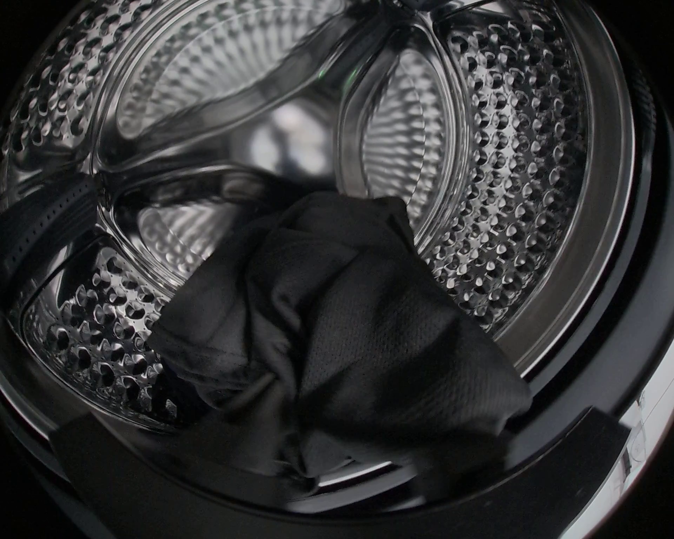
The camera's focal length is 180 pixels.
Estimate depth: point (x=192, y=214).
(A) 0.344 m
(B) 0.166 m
(B)
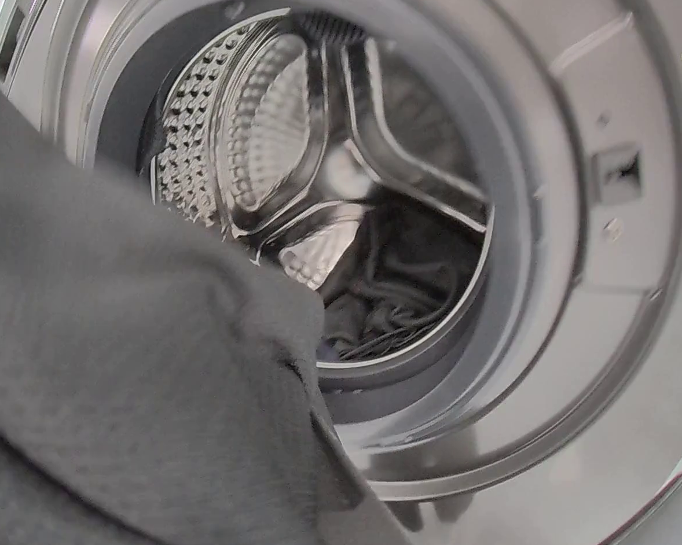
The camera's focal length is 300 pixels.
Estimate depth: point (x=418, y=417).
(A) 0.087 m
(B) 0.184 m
(B)
